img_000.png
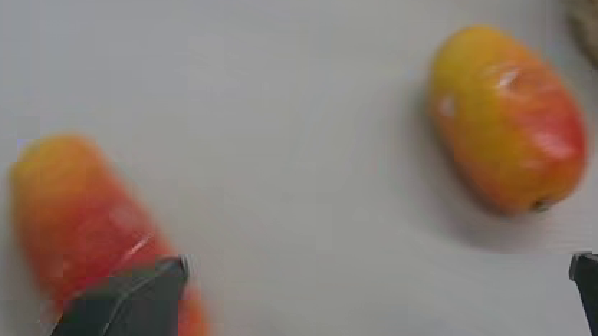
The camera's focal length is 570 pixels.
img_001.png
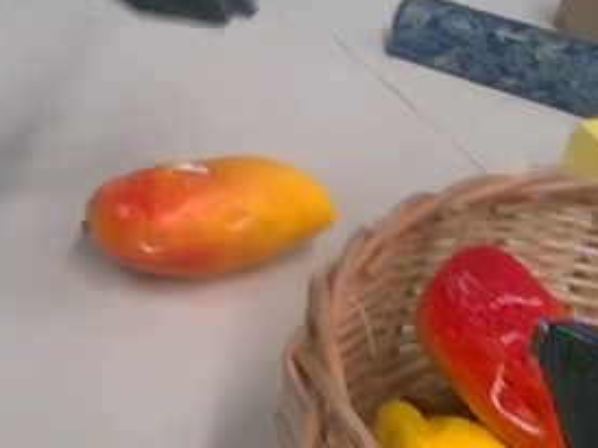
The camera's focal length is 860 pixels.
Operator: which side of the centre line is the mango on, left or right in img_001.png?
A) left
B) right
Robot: A) left
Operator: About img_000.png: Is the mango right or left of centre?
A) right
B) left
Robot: A) right
